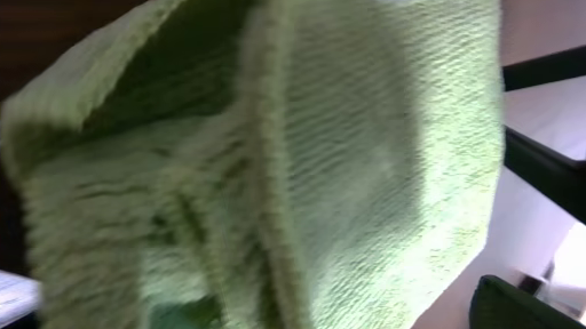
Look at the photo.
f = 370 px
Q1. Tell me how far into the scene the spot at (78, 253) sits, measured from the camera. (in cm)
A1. 5.9 cm

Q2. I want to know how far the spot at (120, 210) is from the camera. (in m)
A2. 0.063 m

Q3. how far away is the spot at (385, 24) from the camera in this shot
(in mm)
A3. 94 mm

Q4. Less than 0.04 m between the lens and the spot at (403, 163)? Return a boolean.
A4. False

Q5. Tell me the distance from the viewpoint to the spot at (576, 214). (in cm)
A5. 11.9 cm

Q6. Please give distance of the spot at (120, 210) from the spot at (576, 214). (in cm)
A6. 13.4 cm

